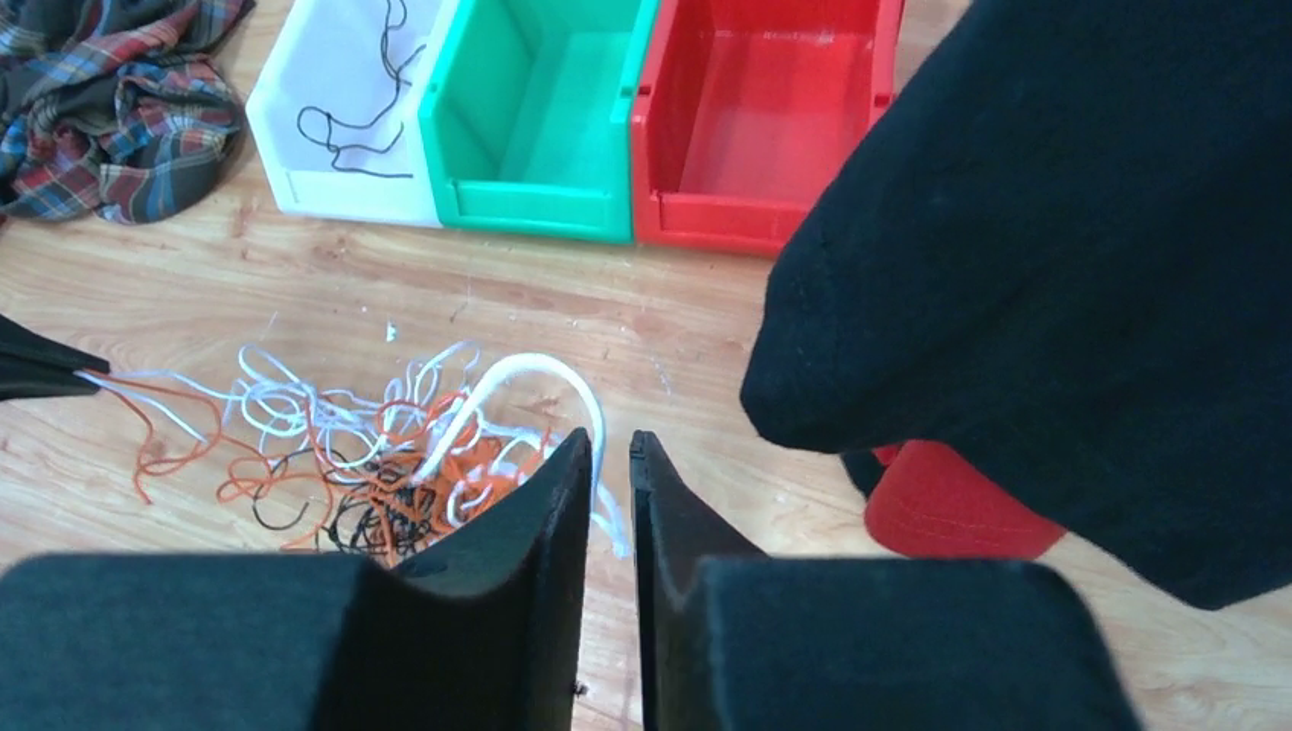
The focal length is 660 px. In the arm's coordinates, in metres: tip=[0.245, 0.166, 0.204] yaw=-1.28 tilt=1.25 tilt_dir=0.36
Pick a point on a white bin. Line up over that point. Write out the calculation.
White bin: pixel (325, 75)
Where the gripper would land: (715, 541)
Gap right in the picture: about -0.237 m
Gap up in the picture: about 0.295 m
Picture right, in the arm's axes = (cos(yaw), sin(yaw)) = (cos(-1.28), sin(-1.28)) = (0.287, -0.958)
Picture up, in the arm's axes = (-sin(yaw), cos(yaw)) = (0.958, 0.287)
Move = gap right * picture right + gap up * picture up = -0.237 * (0.287, -0.958) + 0.295 * (0.958, 0.287) = (0.215, 0.312) m
Goal = tip + move = (0.245, 0.166) + (0.215, 0.312) = (0.460, 0.478) m
Length of the move = sqrt(0.215^2 + 0.312^2) = 0.379 m
Lined up already (within 0.02 m)? 0.379 >= 0.02, so no
